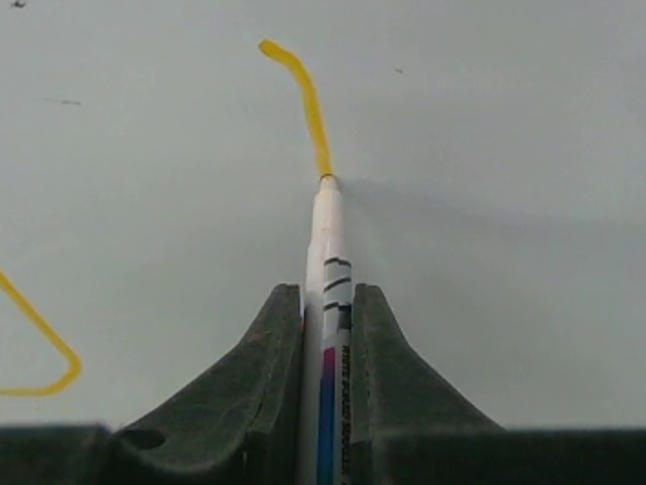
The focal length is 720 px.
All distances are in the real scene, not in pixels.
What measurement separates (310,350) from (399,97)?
0.07 metres

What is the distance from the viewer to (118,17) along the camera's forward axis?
157 millimetres

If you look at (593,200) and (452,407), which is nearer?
(452,407)

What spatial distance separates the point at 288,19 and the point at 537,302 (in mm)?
112

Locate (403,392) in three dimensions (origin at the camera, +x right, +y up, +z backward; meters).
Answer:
(0.011, -0.020, -0.095)

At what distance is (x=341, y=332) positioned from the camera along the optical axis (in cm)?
12.9

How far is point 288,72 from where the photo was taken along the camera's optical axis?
16.5 centimetres

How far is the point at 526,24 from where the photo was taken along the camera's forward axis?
6.30 inches

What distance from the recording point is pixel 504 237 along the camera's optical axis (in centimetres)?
19.6

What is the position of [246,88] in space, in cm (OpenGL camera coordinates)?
(-1.8, 3.6, -16.8)

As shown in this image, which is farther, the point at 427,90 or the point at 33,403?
the point at 33,403

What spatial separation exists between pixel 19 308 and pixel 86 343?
21mm

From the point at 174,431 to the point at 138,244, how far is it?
0.388ft

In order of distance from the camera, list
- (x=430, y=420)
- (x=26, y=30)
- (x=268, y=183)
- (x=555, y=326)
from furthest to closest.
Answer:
(x=555, y=326), (x=268, y=183), (x=26, y=30), (x=430, y=420)

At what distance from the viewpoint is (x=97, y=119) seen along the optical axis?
0.17 metres

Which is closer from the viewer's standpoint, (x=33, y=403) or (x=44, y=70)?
(x=44, y=70)

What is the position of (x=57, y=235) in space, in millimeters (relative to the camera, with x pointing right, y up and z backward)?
(-69, 2, -190)

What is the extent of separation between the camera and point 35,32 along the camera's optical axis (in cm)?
15.9

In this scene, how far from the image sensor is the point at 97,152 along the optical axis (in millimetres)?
177

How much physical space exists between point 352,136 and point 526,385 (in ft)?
0.36

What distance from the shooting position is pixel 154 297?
205 mm

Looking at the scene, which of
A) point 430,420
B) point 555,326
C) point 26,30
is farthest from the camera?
point 555,326

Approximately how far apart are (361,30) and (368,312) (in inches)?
2.64
